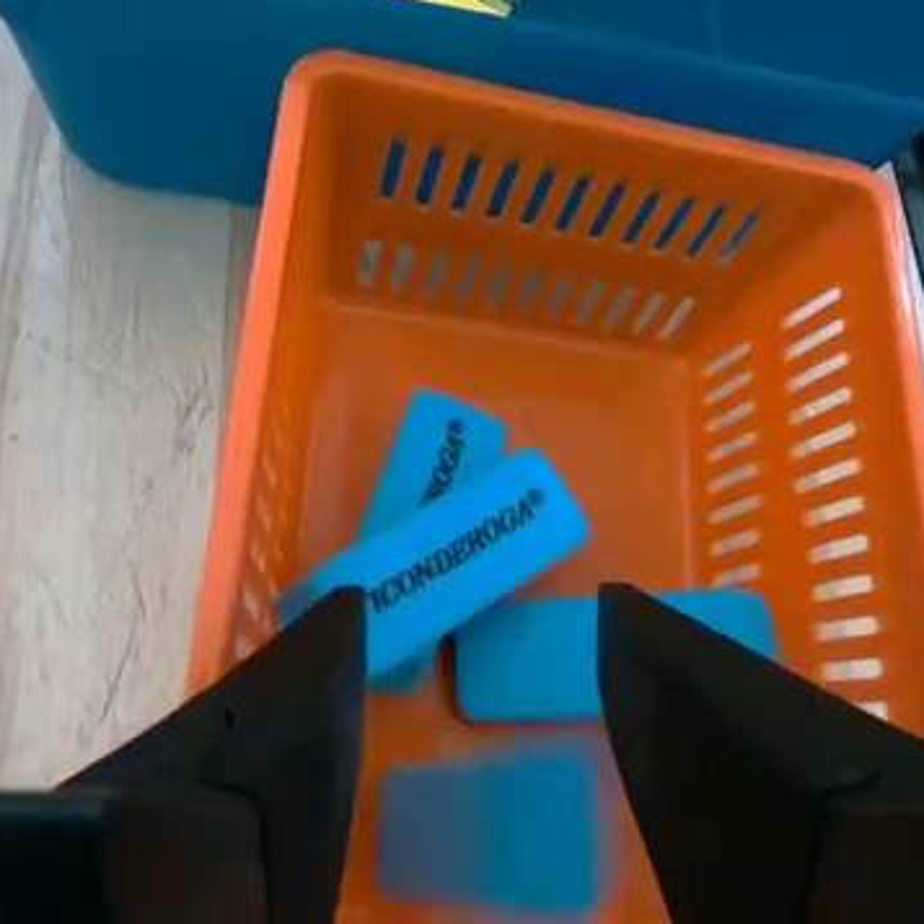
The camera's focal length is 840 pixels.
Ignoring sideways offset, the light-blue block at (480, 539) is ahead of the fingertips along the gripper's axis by 46 millimeters.
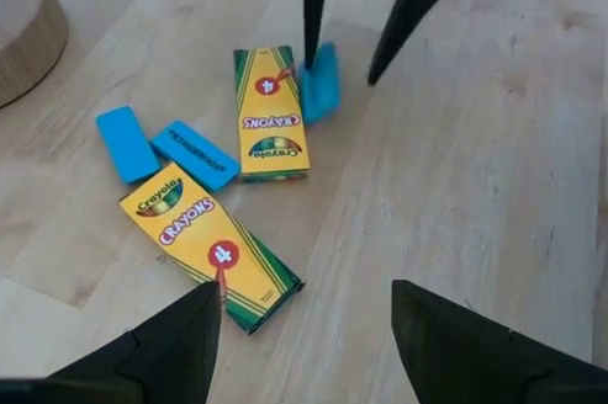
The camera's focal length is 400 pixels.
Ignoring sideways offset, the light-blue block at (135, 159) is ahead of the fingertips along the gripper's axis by 123 millimeters.
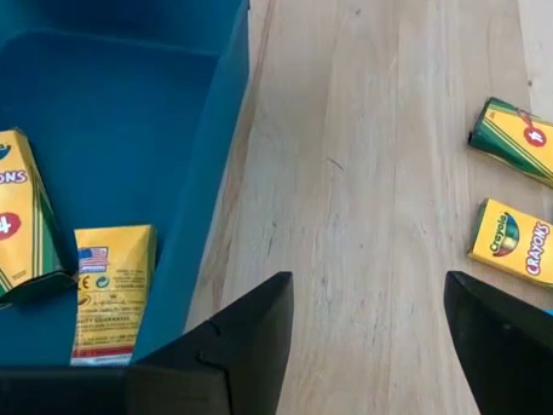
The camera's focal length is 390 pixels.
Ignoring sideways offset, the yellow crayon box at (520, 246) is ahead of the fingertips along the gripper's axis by 106 millimeters.
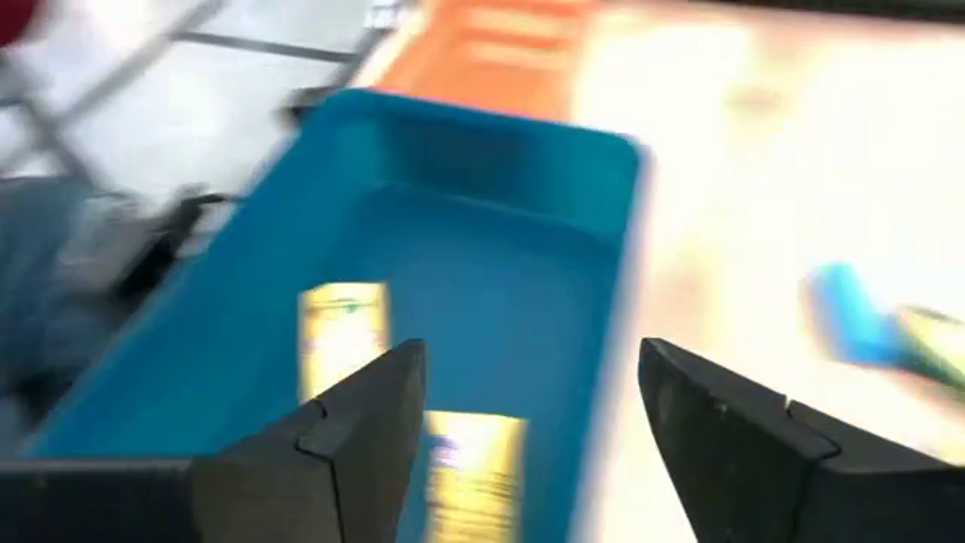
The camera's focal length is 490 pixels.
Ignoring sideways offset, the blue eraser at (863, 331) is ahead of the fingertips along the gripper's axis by 122 millimeters.
